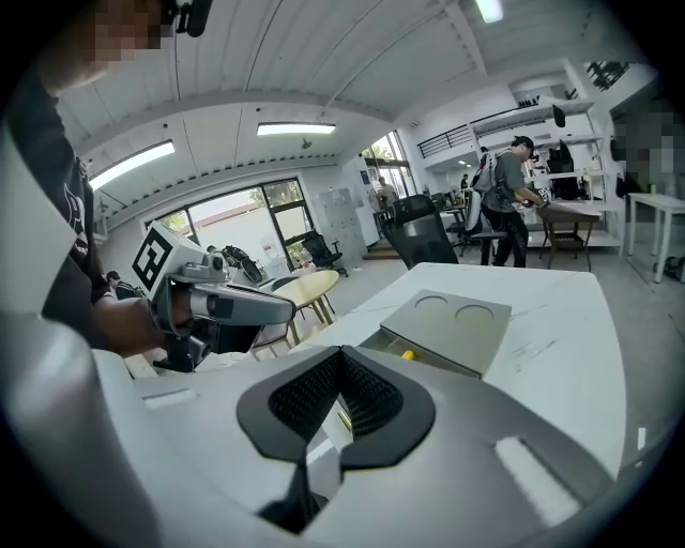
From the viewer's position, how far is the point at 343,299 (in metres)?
2.418

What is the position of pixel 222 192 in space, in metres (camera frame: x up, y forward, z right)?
(1.575, 2.688, -2.518)

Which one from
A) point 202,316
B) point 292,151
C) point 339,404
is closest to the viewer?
point 202,316

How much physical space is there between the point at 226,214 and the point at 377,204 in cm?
372.5

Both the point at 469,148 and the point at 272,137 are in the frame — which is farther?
the point at 469,148

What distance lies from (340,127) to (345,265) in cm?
293.4

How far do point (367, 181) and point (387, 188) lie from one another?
788mm

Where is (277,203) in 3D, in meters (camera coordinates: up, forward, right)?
(1.507, 3.476, -1.549)

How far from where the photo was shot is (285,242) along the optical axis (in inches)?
142.74

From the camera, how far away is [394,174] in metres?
5.215

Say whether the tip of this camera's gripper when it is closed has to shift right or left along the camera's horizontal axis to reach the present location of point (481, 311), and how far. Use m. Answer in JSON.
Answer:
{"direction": "right", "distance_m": 0.297}

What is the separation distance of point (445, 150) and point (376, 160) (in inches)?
147.95

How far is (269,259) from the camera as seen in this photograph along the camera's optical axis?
10.039 ft

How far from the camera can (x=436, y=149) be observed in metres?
5.698

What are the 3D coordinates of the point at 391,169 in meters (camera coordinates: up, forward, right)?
(3.521, 5.125, 1.677)

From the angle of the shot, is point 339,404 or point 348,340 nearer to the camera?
point 339,404

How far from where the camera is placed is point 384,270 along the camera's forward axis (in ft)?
9.838

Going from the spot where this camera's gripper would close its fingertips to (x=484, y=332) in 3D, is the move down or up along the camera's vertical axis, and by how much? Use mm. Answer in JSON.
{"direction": "down", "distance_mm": 64}

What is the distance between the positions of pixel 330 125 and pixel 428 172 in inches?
252.13

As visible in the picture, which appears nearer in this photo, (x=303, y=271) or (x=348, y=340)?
(x=348, y=340)

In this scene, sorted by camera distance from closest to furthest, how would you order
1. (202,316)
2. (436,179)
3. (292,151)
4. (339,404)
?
(202,316) → (339,404) → (292,151) → (436,179)

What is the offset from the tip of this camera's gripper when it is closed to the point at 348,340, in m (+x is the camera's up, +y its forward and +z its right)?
(-0.146, 0.314, 0.019)

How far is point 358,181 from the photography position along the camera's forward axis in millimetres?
4414

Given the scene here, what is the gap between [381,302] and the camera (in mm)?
552

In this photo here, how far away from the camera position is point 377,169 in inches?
188.16

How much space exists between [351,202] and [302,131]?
2113mm

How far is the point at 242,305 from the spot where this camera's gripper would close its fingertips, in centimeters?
9.9
